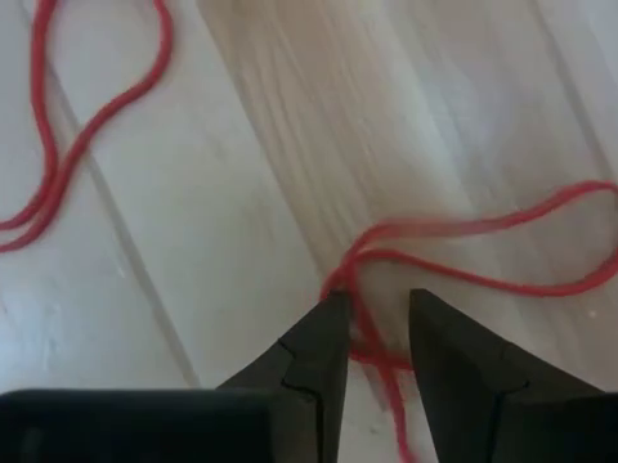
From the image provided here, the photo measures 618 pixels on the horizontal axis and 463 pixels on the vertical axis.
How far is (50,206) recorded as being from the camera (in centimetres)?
12.1

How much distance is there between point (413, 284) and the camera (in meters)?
0.106

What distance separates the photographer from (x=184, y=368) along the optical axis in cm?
11.8

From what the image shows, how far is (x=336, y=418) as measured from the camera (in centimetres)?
7.9

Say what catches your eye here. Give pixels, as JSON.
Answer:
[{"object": "red rubber band", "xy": [491, 251]}]

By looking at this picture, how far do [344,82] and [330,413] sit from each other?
0.253 ft

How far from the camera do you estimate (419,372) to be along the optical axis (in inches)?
3.67

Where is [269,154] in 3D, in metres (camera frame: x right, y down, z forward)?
(-0.010, -0.020, 0.110)

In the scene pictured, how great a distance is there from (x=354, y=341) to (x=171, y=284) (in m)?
0.052

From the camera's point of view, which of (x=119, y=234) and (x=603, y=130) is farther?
(x=119, y=234)

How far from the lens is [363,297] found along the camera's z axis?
0.355ft

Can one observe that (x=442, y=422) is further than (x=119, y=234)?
No

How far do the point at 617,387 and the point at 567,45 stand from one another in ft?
0.283

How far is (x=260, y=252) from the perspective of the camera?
0.368 feet

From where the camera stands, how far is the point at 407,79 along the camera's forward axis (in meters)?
0.103

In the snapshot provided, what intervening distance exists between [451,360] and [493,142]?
5.7 cm

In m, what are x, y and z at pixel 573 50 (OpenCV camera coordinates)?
(0.064, -0.044, 0.096)

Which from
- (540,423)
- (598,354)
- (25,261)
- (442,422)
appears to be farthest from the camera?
(25,261)
